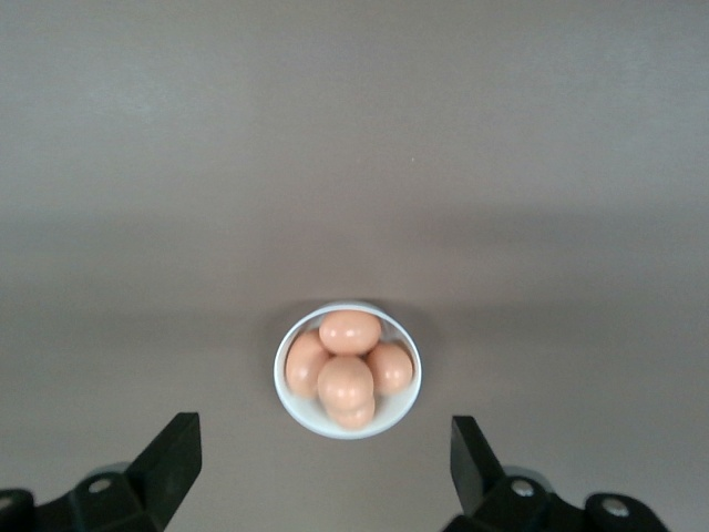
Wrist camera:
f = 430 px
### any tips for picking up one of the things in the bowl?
grip an egg gently around its sides so the shell doesn't crack.

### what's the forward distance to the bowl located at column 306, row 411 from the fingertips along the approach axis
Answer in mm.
193mm.

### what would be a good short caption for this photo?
brown eggs in a white bowl

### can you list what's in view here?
eggs, a white bowl, black gripper fingers, a plain grey surface

